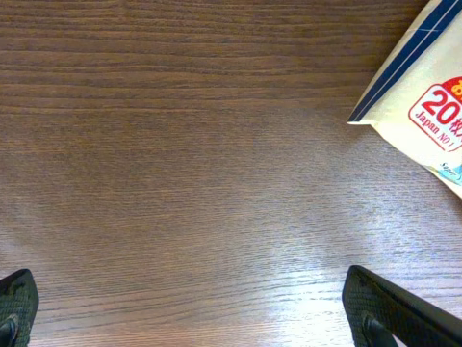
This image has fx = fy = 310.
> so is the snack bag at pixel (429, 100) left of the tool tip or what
No
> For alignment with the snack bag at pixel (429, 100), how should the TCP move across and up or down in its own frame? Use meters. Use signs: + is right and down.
0.130, -0.034
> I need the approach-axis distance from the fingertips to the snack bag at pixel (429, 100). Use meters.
0.099
